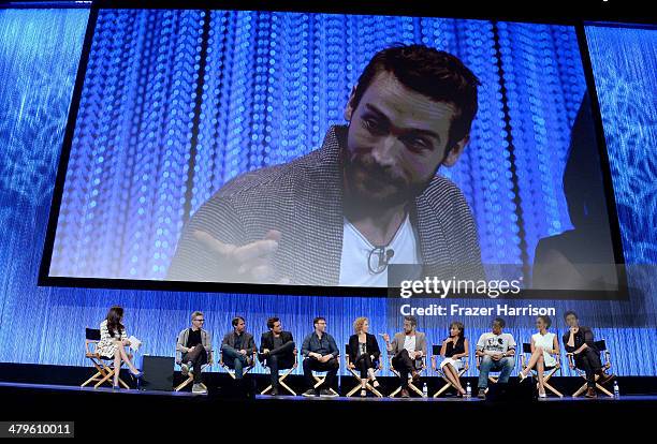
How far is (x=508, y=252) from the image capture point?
5.82 meters

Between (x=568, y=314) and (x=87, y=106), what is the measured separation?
5319 millimetres

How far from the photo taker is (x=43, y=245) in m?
6.30

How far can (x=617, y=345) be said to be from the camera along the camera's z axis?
6.17 meters

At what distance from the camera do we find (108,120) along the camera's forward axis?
6.13 metres

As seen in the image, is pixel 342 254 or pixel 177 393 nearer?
pixel 177 393

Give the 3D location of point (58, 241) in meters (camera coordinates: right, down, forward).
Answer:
(-2.71, 0.20, 5.89)

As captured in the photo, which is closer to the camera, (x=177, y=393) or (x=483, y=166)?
(x=177, y=393)

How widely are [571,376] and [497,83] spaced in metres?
3.18

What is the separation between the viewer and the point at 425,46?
638cm

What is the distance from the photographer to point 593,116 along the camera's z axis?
630cm

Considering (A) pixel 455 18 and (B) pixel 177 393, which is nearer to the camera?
(B) pixel 177 393

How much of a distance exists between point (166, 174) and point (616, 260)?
182 inches

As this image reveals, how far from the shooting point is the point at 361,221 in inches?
230

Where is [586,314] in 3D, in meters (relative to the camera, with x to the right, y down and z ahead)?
(2.69, 0.97, 6.11)

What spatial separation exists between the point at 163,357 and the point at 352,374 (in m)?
1.85

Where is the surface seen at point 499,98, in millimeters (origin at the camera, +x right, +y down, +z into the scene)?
(1825, -1321, 6262)

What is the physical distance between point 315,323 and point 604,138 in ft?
12.1

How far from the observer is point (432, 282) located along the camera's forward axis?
5.78 m

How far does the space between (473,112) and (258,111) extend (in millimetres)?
2263

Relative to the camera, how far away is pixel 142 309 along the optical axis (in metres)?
6.14
